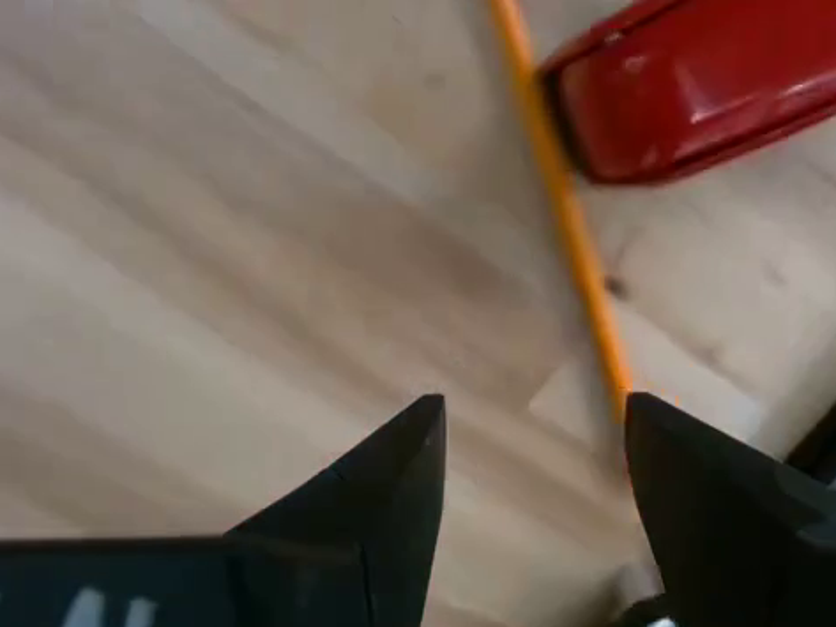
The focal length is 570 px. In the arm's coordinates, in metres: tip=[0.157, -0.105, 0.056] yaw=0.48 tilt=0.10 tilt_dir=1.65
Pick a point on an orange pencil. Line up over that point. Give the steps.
Orange pencil: pixel (570, 239)
Where the gripper would land: (513, 318)
Error right in the picture ≈ 0.017 m
Error up in the picture ≈ 0.025 m
Picture right, in the arm's axes = (cos(yaw), sin(yaw)) = (cos(0.48), sin(0.48)) = (0.887, 0.462)
Picture up, in the arm's axes = (-sin(yaw), cos(yaw)) = (-0.462, 0.887)
Move = error right × picture right + error up × picture up = 0.017 × (0.887, 0.462) + 0.025 × (-0.462, 0.887) = (0.004, 0.030) m
New position = tip + move = (0.157, -0.105) + (0.004, 0.030) = (0.161, -0.075) m
Distance to move = √(0.004² + 0.030²) = 0.030 m
Lined up to begin with (within 0.02 m)? 0.030 ≥ 0.02, so no
